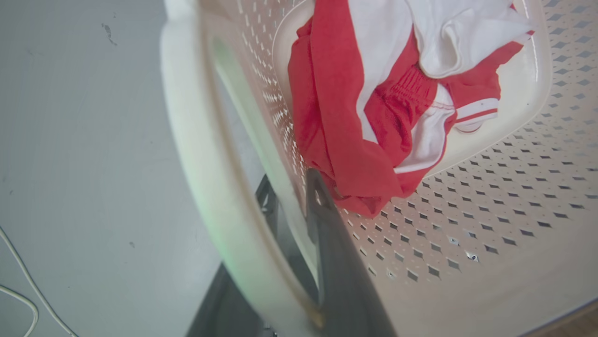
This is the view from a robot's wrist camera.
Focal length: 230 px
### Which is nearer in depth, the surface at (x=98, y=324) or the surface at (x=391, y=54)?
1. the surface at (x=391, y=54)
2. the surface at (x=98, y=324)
1. the surface at (x=391, y=54)

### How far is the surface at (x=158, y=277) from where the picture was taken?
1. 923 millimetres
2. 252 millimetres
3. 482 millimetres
3. 482 millimetres

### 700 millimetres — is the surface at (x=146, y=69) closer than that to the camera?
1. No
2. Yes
2. Yes

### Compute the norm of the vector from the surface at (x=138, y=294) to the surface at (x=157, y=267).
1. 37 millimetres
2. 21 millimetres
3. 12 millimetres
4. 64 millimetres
4. 64 millimetres

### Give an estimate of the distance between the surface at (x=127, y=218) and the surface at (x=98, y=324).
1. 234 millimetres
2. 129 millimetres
1. 234 millimetres

